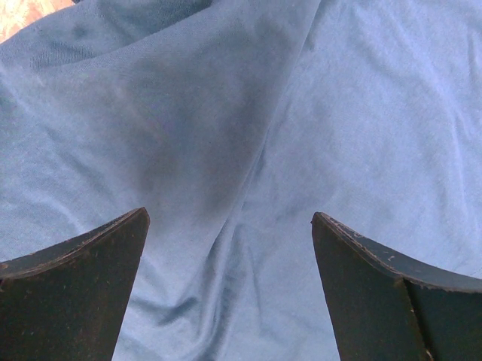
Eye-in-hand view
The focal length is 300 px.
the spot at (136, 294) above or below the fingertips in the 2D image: Below.
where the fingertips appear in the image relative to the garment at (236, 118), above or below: Below.
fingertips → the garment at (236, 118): 8.6 centimeters.
